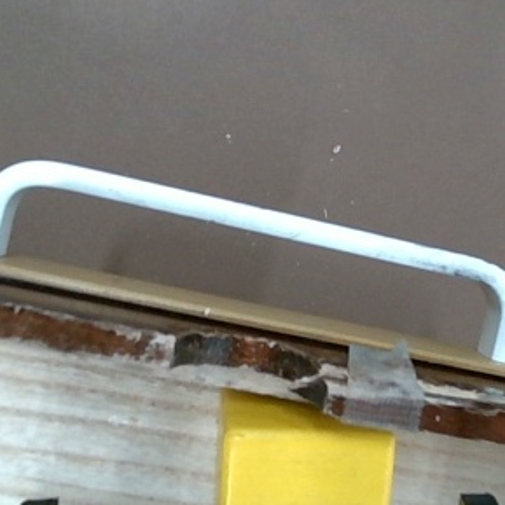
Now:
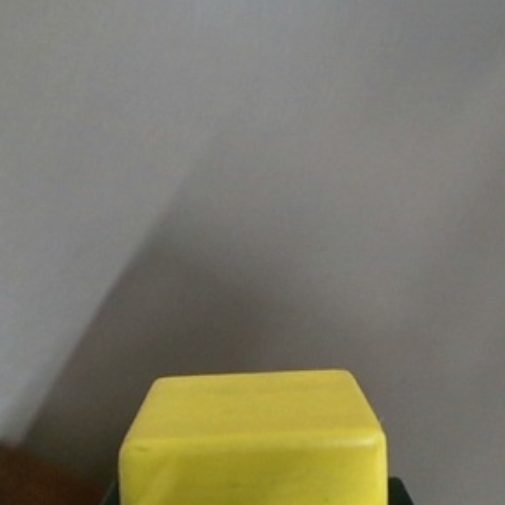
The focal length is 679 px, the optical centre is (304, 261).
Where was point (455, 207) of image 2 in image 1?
out of view
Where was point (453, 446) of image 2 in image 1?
[447, 143]
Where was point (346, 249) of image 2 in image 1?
out of view
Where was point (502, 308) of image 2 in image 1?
out of view
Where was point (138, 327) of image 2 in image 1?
out of view
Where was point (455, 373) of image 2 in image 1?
[410, 44]
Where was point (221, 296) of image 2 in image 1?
[78, 35]
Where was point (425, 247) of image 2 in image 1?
out of view
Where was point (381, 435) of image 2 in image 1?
moved
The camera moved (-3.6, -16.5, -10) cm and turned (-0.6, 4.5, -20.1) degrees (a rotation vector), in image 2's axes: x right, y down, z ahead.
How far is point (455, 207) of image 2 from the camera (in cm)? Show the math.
In image 1: out of view, so can't triangulate
Estimated depth ≈ 41.6 cm
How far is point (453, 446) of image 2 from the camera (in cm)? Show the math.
In image 1: (447, 143)
Lens distortion: small
With the camera's turn undone = (447, 143) rotated by (0.6, -4.5, 20.1) degrees = (426, 184)
Disparity in y = 184 − 446 = -262 px
Pixels from centre = 184 − 261 = -77 px
Depth = (focal length × move down − pixels from centre × move ahead) ÷ disparity = (679 × (-16.5) − (-77) × (-10)) ÷ (-262) = (-11203.5 − 770) ÷ (-262) = -11973.5 ÷ (-262) = 45.7 cm
